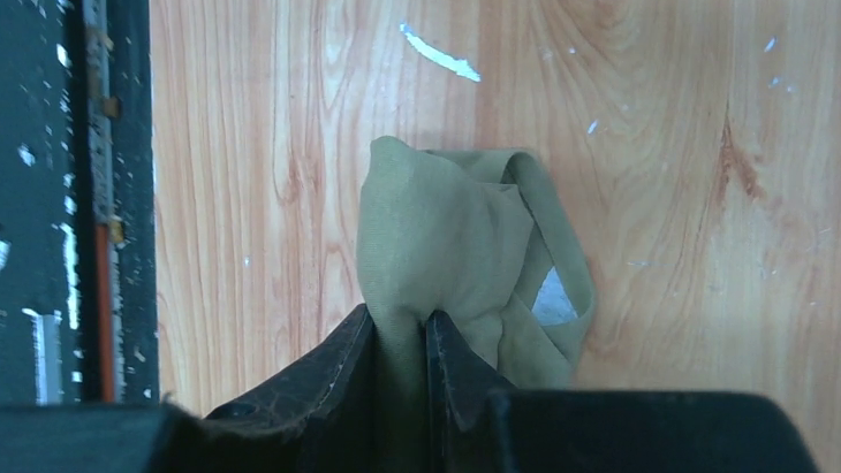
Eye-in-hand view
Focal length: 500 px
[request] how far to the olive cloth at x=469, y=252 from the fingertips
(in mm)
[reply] 29 mm
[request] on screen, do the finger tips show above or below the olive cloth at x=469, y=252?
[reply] below
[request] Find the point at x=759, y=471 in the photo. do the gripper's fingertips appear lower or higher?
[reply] higher
